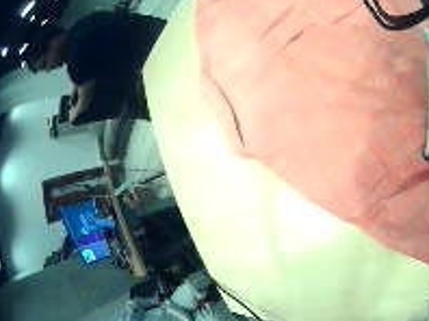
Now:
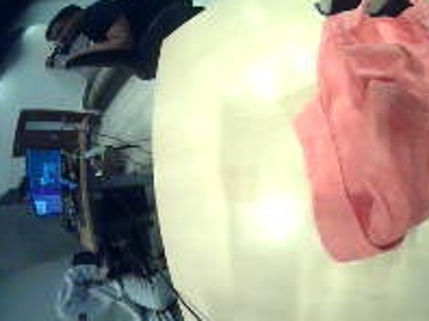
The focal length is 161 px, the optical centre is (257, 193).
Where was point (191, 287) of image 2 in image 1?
[229, 272]
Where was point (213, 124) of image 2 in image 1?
[197, 109]
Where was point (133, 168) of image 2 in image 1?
[166, 194]
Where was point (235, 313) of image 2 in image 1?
[269, 283]
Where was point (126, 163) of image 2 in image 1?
[160, 196]
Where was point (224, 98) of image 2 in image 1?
[198, 85]
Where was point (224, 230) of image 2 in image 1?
[232, 195]
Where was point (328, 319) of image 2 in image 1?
[366, 259]
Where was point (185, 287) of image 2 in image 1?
[222, 274]
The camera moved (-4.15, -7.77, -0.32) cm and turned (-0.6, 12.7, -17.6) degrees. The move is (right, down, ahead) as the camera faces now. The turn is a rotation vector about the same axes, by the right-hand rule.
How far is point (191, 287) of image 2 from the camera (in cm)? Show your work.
Same point in image 1: (229, 272)
Lens distortion: too large to triangulate
Depth by eye ≈ 29.8 cm
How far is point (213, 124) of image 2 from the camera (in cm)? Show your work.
Same point in image 1: (197, 109)
Lens distortion: too large to triangulate
Depth by eye ≈ 23.3 cm
